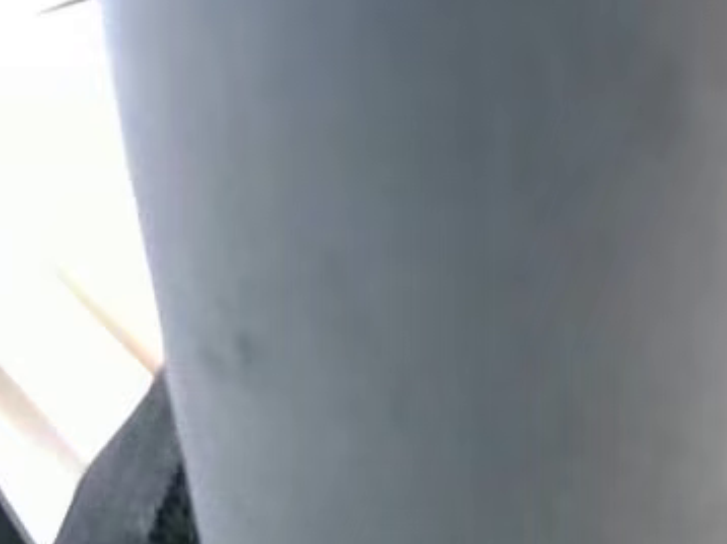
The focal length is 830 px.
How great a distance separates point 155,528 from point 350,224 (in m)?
0.031

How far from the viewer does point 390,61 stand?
41 millimetres

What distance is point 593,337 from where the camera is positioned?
47 mm

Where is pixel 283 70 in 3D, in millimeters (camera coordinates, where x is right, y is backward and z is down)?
(-4, -43, -11)

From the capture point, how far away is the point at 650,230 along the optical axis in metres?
0.044

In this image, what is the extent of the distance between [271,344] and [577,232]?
2.0 cm

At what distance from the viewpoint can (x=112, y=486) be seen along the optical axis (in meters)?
0.068

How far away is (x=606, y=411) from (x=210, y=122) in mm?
28

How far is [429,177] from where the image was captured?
0.043 metres

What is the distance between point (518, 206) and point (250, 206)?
0.051 ft

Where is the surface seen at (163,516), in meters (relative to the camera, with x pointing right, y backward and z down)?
(-0.015, -0.064, 0.018)

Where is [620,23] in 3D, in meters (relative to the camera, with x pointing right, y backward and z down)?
(0.012, -0.038, -0.012)

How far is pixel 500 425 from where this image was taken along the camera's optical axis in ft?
0.164

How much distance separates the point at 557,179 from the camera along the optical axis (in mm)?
42

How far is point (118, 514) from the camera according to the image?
0.065m

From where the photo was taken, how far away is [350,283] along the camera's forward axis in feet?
0.156
